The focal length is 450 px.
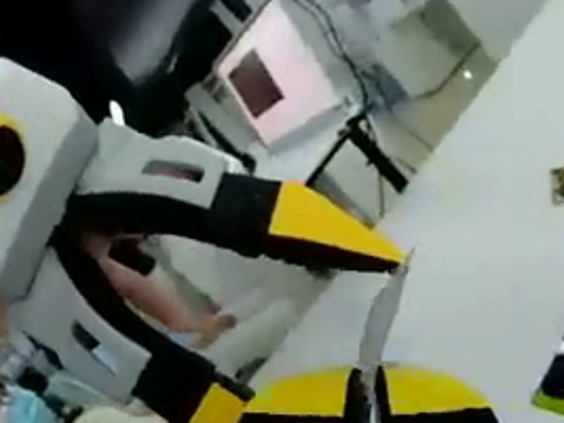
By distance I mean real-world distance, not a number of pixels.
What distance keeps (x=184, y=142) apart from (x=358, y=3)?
420.5 centimetres

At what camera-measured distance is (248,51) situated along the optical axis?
0.839 meters

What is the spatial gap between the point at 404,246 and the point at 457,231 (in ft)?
0.291

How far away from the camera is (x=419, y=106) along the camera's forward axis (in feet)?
12.112

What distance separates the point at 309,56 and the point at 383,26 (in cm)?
316.6

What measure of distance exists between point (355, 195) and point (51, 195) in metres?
2.191

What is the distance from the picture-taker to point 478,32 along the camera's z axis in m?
2.716

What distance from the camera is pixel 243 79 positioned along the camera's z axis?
0.907 meters

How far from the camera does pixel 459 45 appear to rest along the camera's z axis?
11.799ft

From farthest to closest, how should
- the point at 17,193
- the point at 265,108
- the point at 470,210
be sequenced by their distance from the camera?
the point at 265,108 > the point at 470,210 > the point at 17,193

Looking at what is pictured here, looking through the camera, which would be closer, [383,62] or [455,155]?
[455,155]

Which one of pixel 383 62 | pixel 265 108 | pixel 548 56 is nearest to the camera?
pixel 548 56

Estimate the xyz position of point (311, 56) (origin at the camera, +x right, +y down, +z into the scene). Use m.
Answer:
(0.043, -0.252, 0.697)

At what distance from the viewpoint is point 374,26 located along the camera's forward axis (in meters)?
3.558

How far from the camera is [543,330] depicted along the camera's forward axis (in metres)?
0.279

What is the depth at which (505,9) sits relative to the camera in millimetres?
2370

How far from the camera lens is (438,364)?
348mm

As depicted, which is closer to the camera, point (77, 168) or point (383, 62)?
point (77, 168)

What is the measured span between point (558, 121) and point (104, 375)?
532 mm

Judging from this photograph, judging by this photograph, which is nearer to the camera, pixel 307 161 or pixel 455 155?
pixel 455 155

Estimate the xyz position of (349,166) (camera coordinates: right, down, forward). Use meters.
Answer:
(0.345, -0.233, 2.274)

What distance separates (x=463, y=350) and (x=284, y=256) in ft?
0.827

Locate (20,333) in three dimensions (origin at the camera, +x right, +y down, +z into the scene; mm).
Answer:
(-101, 47, 145)
